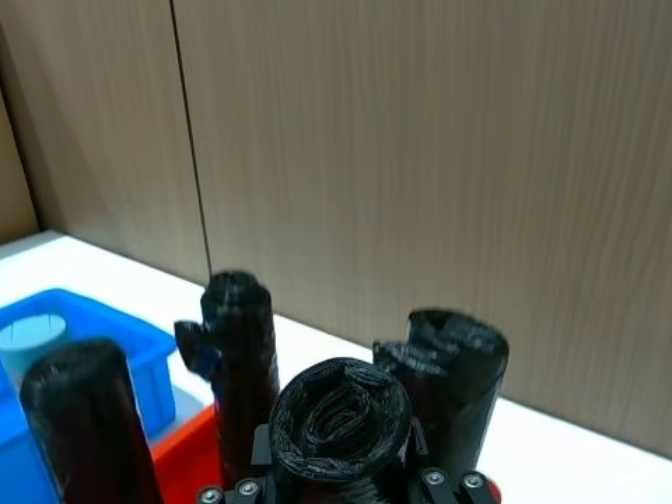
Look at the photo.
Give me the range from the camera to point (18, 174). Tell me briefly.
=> 33.0 in.
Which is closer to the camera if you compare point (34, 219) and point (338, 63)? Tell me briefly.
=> Point (338, 63), by the look of it.
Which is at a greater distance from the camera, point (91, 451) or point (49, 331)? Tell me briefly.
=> That would be point (49, 331).
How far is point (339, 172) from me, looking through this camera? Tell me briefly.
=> 19.1 in.
